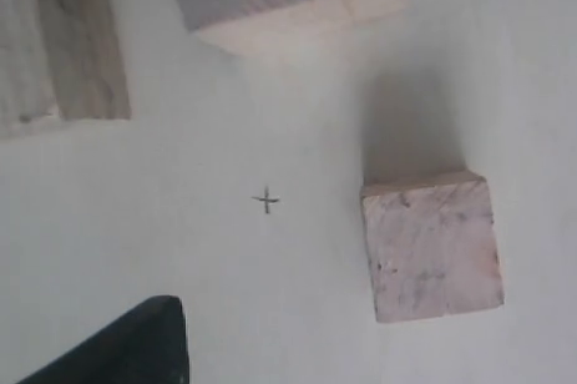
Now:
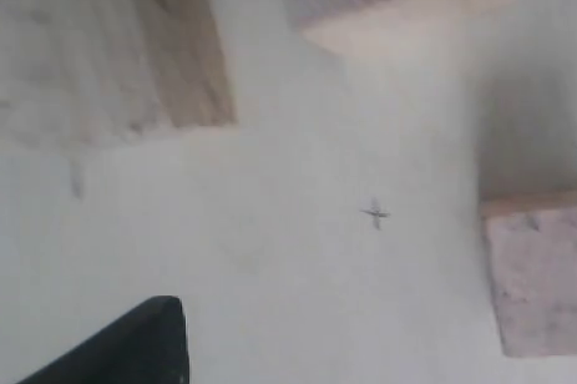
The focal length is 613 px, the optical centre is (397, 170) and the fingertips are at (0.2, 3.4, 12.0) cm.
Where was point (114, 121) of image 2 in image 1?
[6, 114]
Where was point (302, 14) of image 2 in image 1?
[197, 17]
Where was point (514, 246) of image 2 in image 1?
[387, 222]
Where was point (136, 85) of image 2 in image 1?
[30, 81]
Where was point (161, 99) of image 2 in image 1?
[55, 94]
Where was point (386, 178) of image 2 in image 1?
[276, 168]
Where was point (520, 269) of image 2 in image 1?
[392, 243]
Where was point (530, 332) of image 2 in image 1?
[400, 299]
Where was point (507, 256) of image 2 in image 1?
[381, 231]
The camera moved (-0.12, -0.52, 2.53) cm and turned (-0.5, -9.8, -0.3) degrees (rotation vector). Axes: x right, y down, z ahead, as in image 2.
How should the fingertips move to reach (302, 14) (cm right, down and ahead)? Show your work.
Match in image 1: (197, 17)
Lens distortion: small
Corrected for the turn = (197, 17) rotated by (0.5, 9.8, 0.3) degrees = (308, 17)
Disparity in x = 308 - 302 = 6 px, too small to triangulate
Depth by eye ≈ 14.6 cm
Right of the camera = (x - centre x) × depth / focal length = (302 - 397) × 14.6 / 613 = -2.3 cm
Down from the camera = (y - centre y) × depth / focal length = (14 - 170) × 14.6 / 613 = -3.7 cm
Offset = (right, down, depth) - fingertips = (-2.3, -3.7, 14.6) - (0.2, 3.4, 12.0) = (-2.5, -7.1, 2.6) cm
Between the fingers? no
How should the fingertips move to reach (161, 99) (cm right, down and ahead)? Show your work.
Match in image 1: (55, 94)
Lens distortion: small, but there's too little parallax to triangulate reliably
Depth by eye ≈ 16.3 cm
Right of the camera = (x - centre x) × depth / focal length = (161 - 397) × 16.3 / 613 = -6.3 cm
Down from the camera = (y - centre y) × depth / focal length = (99 - 170) × 16.3 / 613 = -1.9 cm
Offset = (right, down, depth) - fingertips = (-6.3, -1.9, 16.3) - (0.2, 3.4, 12.0) = (-6.5, -5.3, 4.3) cm
Between the fingers? no
